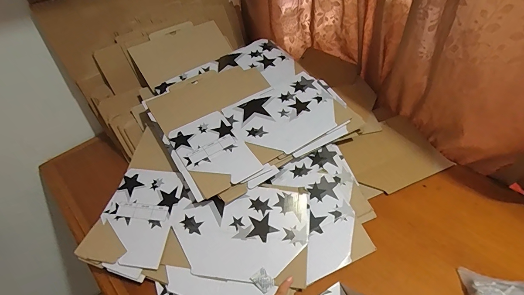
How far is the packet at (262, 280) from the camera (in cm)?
52.9
